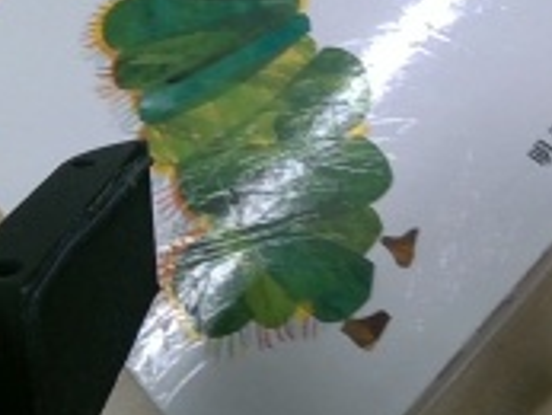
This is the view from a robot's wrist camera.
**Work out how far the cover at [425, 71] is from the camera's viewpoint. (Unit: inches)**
about 5.1 in

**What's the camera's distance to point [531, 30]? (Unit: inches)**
about 5.0 in

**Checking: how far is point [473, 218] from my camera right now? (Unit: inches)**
about 4.4 in

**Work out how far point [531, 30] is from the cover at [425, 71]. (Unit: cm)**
about 2.2 cm

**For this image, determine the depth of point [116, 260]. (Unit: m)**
about 0.084 m

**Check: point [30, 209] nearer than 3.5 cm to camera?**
no

